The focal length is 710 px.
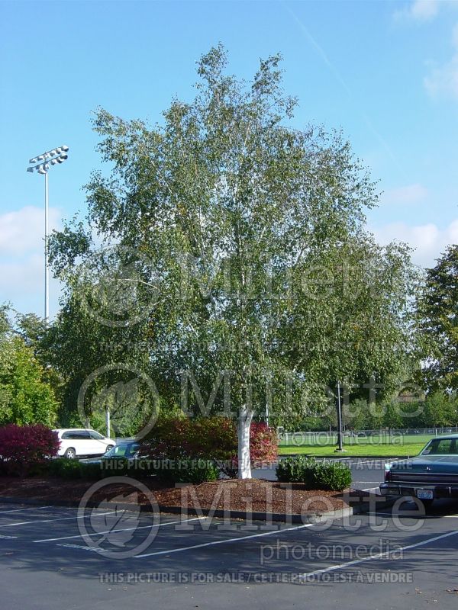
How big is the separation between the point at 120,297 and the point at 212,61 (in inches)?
240

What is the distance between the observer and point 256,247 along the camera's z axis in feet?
49.2

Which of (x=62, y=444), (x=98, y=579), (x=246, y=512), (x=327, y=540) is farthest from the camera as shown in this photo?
(x=62, y=444)

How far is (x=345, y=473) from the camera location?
1563 centimetres

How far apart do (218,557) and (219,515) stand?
388cm

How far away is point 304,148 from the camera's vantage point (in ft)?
53.4

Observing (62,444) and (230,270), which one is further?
(62,444)

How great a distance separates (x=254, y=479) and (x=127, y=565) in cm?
737

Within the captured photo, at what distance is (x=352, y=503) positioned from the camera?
47.9 feet

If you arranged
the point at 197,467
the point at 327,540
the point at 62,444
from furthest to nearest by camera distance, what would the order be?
the point at 62,444 → the point at 197,467 → the point at 327,540

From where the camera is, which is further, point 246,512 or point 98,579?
point 246,512

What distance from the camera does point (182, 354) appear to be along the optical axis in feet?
48.1

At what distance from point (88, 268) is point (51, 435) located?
8.32 metres

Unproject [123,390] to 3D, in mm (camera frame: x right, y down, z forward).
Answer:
(-2513, 2023, 16938)

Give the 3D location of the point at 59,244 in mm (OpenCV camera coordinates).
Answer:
(-4000, -1429, 16781)

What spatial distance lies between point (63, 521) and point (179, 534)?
3447mm

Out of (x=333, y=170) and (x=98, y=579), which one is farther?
(x=333, y=170)

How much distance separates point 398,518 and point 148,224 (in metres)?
8.12

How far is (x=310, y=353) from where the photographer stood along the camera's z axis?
15414 mm

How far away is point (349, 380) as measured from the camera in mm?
17156

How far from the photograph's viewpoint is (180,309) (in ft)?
47.4

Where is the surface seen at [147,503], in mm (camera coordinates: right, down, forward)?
(-1774, 4338, 15547)

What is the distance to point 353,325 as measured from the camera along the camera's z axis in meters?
15.4
